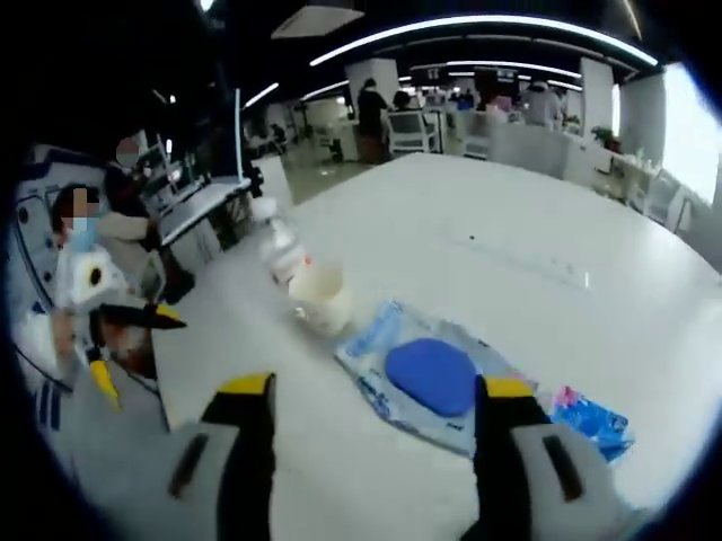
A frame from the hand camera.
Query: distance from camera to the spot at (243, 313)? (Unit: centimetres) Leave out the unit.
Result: 35.8
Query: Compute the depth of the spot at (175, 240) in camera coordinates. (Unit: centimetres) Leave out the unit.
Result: 38.9
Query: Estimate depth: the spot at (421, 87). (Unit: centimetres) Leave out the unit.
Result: 261.8
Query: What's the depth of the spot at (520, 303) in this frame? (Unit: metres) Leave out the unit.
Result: 0.282
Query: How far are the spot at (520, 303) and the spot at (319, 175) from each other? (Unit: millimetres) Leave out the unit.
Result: 3960
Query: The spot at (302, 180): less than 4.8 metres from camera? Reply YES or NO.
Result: YES.
